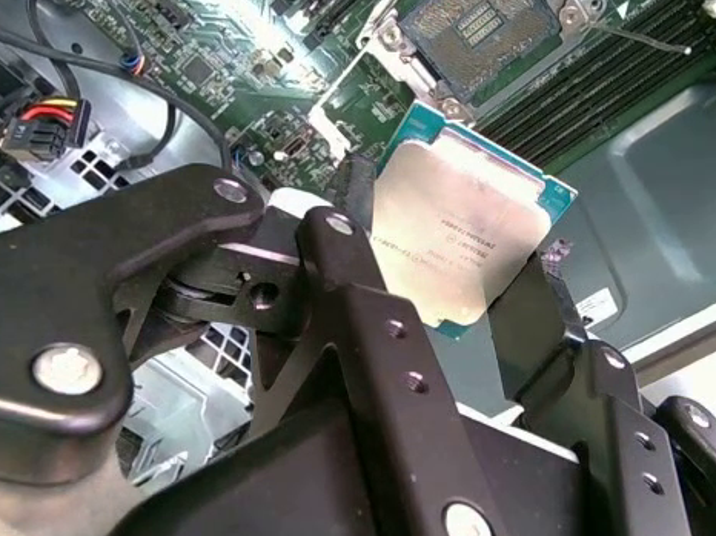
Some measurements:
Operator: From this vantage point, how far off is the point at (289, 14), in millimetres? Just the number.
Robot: 290
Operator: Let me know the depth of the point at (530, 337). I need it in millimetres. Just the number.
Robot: 136
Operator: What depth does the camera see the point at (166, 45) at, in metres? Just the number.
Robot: 0.31
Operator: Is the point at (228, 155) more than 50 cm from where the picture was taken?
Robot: no
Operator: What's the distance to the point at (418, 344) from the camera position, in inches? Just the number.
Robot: 3
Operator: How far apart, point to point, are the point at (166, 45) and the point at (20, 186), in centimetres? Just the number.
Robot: 10
